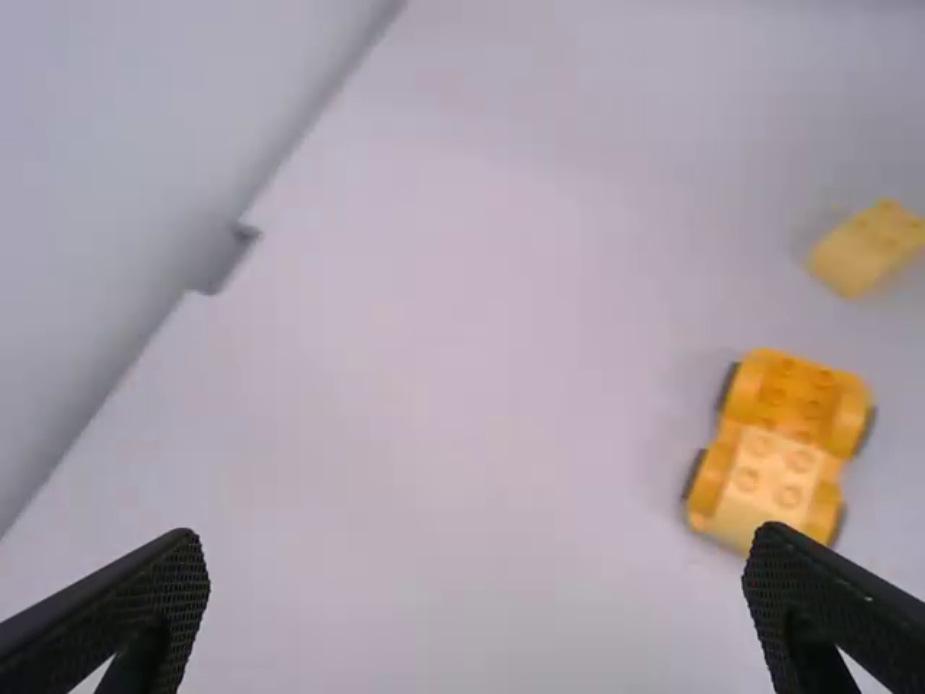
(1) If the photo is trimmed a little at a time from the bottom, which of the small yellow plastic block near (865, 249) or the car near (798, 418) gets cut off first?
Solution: the car
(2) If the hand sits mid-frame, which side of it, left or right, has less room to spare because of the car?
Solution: right
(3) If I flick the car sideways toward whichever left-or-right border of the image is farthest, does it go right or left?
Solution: left
